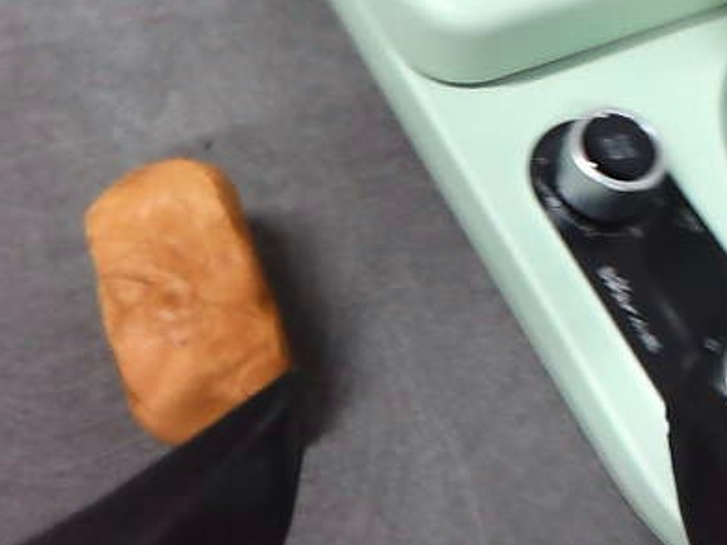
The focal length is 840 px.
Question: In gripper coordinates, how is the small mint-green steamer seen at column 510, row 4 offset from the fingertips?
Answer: Right by 8mm, up by 31mm, forward by 178mm

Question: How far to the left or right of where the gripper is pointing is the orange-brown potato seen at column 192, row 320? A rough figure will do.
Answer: Left by 87mm

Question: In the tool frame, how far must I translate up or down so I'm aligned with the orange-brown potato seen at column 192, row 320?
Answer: Down by 51mm

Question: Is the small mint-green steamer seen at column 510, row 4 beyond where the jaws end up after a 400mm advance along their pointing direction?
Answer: No

